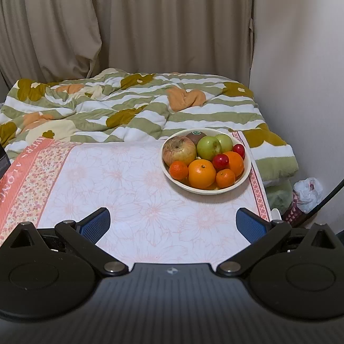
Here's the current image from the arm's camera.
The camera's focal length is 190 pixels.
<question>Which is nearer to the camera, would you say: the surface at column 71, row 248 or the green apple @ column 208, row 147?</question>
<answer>the surface at column 71, row 248</answer>
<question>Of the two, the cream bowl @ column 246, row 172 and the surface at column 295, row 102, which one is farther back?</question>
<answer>I think the surface at column 295, row 102.</answer>
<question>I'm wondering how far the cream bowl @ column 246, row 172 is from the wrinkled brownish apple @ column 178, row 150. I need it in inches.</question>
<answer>Approximately 5.8 inches.</answer>
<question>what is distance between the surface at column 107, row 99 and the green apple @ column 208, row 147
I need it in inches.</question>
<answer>About 34.8 inches, straight-line.</answer>
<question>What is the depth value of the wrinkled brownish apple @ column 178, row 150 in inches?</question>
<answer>About 15.3 inches from the camera.</answer>
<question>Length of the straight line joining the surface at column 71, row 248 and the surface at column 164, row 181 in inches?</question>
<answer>About 13.7 inches, straight-line.</answer>
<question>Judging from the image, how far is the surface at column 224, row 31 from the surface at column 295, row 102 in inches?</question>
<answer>About 31.8 inches.</answer>
